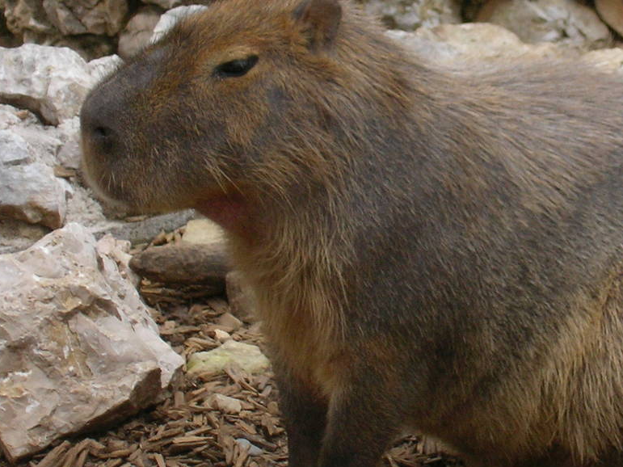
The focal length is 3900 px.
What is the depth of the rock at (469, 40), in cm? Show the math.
Edges: (387, 31), (552, 53)
Actual span: about 26.4 cm
Span in the image = sqrt((552 - 387)^2 + (53 - 31)^2) = 166 px
Distance = focal length * actual span / span in the image = 3900 * 26.4 / 166 = 620.2 cm
